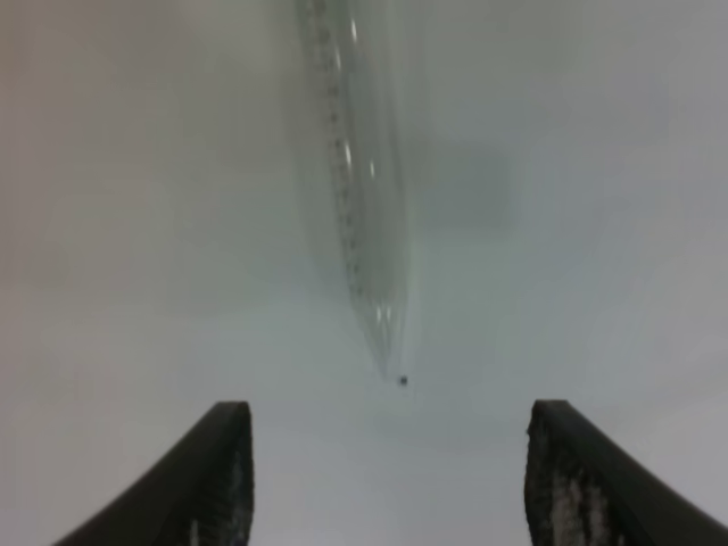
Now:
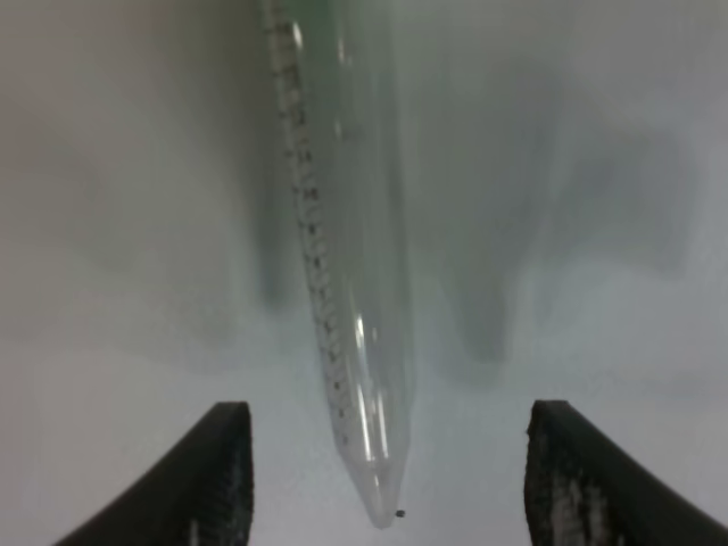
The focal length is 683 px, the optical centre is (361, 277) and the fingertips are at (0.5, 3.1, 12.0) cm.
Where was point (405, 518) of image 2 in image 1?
[408, 387]
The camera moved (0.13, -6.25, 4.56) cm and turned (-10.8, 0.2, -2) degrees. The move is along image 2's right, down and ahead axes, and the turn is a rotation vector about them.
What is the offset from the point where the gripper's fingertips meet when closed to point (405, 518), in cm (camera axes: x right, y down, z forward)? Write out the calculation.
Same point in image 1: (408, 387)
Lens distortion: small
Without the rotation = (408, 387) rotated by (10.8, -0.2, 2) degrees = (403, 259)
Shift in y = 259 - 518 = -259 px
Pixels from centre = 259 - 277 = -18 px
Depth = (focal length * move down - pixels from centre * move ahead) / shift = (683 * (-6.25) - (-18) * 4.56) / (-259) = (-4268.75 - (-82.08)) / (-259) = -4186.67 / (-259) = 16.2 cm
Right of the camera = (x - centre x) * depth / focal length = (405 - 361) * 16.2 / 683 = 1.0 cm
Down from the camera = (y - centre y) * depth / focal length = (518 - 277) * 16.2 / 683 = 5.7 cm
Offset = (right, down, depth) - fingertips = (1.0, 5.7, 16.2) - (0.5, 3.1, 12.0) = (0.5, 2.6, 4.2) cm
Between the fingers? no
